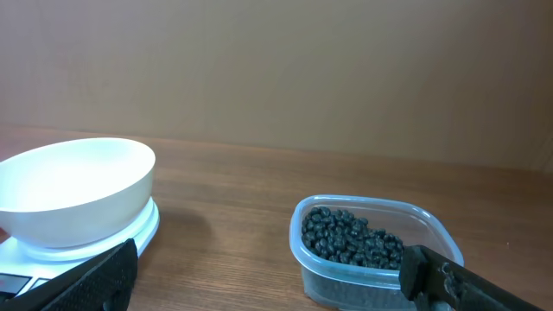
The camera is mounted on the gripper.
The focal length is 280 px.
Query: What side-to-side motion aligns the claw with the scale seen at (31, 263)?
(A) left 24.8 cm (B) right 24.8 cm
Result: A
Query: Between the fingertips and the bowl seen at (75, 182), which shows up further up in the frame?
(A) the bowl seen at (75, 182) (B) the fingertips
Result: A
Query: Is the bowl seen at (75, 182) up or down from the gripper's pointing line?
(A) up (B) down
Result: B
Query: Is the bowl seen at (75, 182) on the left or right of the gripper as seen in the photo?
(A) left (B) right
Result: A
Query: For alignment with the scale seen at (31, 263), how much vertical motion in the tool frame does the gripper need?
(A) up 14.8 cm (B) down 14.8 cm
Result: B
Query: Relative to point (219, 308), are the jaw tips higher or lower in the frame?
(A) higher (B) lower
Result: A
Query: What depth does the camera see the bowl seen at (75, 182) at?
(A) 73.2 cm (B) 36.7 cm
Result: B
